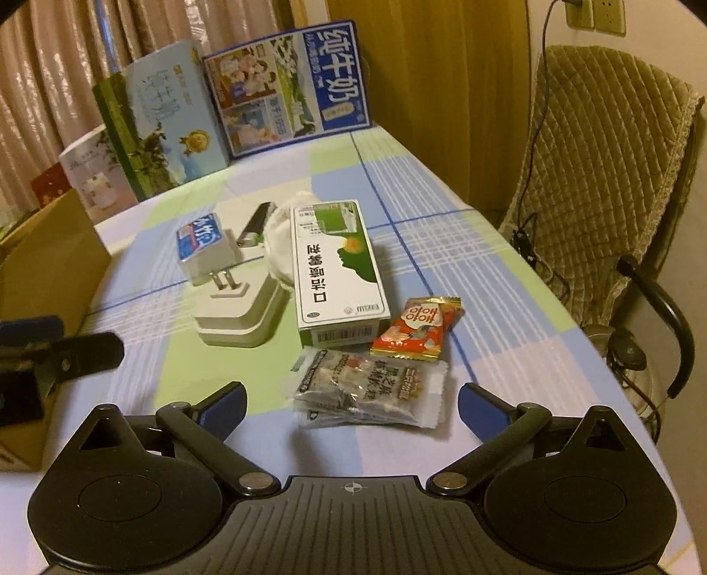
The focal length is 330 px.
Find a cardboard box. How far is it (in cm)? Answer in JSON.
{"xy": [340, 296], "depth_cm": 20.7}
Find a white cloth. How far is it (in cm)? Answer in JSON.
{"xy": [276, 234], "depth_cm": 27.4}
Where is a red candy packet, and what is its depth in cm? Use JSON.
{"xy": [416, 336], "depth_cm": 19.4}
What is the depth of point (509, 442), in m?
0.069
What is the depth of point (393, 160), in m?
0.442
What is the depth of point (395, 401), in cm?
16.3
